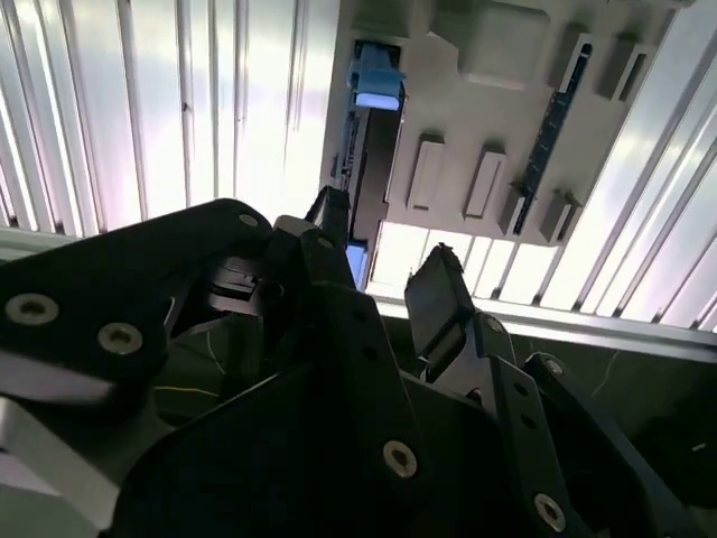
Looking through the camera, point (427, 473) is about 6.3 centimetres away.
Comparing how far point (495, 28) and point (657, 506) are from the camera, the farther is point (495, 28).
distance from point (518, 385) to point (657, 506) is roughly 3.1 centimetres
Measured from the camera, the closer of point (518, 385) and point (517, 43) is point (518, 385).
